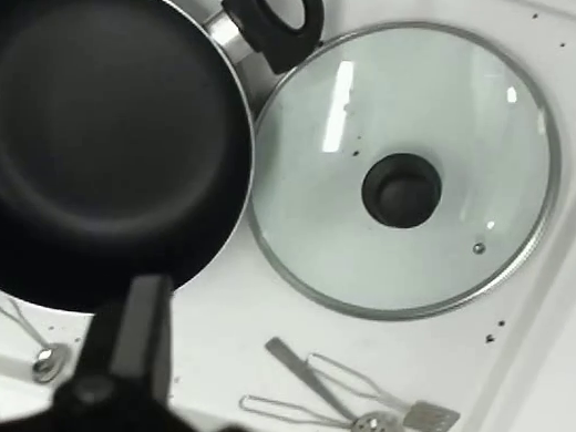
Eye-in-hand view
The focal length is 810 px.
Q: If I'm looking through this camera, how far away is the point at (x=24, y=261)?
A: 652 millimetres
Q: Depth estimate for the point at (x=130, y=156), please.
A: 674 millimetres
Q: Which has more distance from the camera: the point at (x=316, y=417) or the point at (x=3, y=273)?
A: the point at (x=316, y=417)
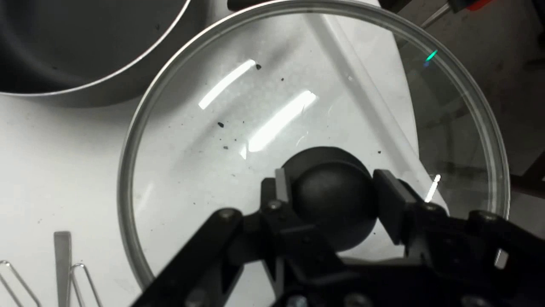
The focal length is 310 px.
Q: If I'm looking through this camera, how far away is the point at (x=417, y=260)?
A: 103 millimetres
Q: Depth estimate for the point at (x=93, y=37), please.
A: 335 millimetres
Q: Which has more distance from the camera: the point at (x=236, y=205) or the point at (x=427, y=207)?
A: the point at (x=236, y=205)
